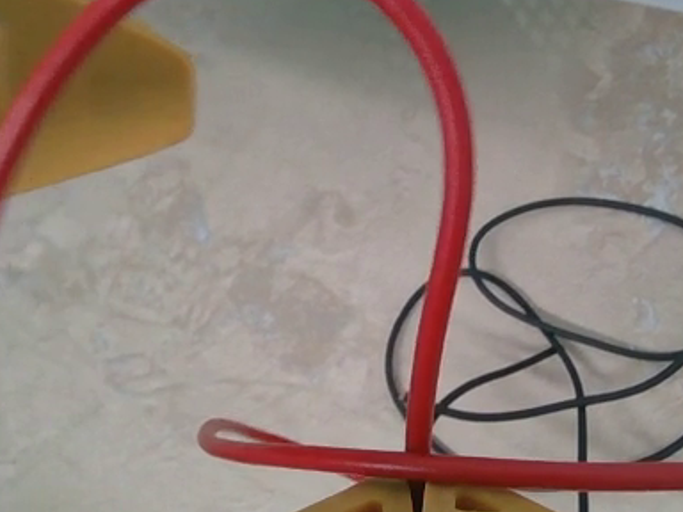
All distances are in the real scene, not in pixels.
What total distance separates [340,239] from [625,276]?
0.426 ft

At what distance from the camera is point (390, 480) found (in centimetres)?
8.7

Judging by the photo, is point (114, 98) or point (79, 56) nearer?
point (79, 56)

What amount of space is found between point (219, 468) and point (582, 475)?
26.8 cm

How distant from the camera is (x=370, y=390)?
301 mm

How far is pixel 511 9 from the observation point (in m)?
0.33

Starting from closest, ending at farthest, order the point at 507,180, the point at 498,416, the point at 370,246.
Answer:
the point at 498,416 < the point at 507,180 < the point at 370,246

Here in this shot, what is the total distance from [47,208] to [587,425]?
32.5 cm

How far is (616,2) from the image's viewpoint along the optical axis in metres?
0.30

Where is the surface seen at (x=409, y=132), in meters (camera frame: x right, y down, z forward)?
(0.033, -0.059, 0.331)

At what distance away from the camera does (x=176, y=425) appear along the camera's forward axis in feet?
1.12

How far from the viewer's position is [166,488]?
33.3cm

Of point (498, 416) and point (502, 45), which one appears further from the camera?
point (502, 45)

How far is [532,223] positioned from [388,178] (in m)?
0.07

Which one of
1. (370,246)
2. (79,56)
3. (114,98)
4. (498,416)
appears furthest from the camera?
(370,246)

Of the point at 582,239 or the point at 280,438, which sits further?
the point at 280,438

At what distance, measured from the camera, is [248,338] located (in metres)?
0.34

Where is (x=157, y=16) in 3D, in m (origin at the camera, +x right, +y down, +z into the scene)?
(-0.110, -0.145, 0.435)

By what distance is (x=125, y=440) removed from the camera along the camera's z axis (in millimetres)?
352

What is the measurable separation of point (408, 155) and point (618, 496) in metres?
0.17

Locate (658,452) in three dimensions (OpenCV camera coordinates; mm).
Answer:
(115, 72, 243)

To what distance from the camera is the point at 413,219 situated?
0.32 m

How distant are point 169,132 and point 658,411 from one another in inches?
8.03
